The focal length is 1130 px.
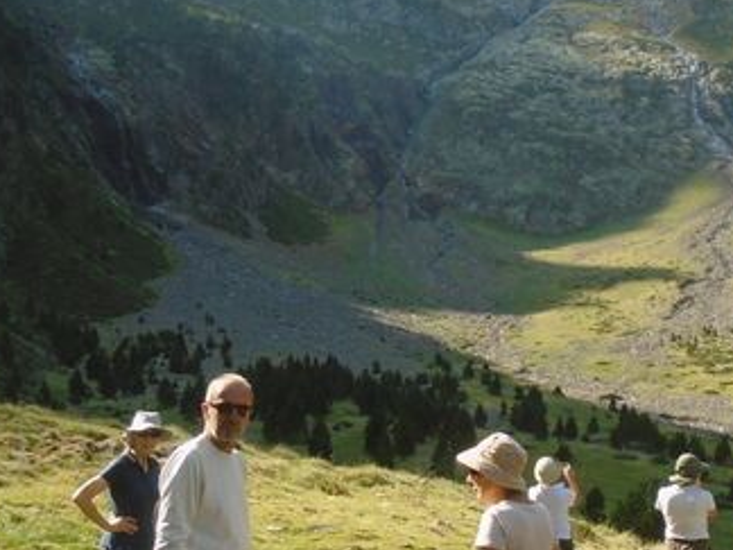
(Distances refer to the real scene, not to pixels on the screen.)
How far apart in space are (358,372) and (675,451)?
98.2 feet

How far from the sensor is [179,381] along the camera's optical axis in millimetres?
63021

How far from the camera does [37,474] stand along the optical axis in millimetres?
27052

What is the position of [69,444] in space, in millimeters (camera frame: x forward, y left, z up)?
(30248, 7478, -4358)

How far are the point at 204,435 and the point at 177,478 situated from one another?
0.42m

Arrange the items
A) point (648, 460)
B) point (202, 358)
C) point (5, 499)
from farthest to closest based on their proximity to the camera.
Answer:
point (202, 358) → point (648, 460) → point (5, 499)

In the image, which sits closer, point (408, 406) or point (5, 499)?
point (5, 499)

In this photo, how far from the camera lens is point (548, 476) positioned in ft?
49.3

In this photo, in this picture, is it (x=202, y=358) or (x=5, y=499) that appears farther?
(x=202, y=358)

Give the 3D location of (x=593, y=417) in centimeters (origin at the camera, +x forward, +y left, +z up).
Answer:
(6307, -1295, -812)

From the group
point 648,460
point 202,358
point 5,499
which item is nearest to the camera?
point 5,499

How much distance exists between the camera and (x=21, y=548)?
62.7ft

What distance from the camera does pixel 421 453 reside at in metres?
47.0

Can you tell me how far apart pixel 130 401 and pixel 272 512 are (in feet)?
102

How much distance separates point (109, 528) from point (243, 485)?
441 centimetres

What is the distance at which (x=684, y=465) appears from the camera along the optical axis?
13.8m

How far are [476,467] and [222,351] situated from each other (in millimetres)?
72436

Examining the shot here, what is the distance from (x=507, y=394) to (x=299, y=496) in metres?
44.2

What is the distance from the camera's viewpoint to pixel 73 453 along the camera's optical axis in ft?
96.7

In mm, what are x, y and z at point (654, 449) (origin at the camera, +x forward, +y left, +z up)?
(54422, -14238, -8619)

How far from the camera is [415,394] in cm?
6135

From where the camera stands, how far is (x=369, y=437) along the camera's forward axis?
45106 mm
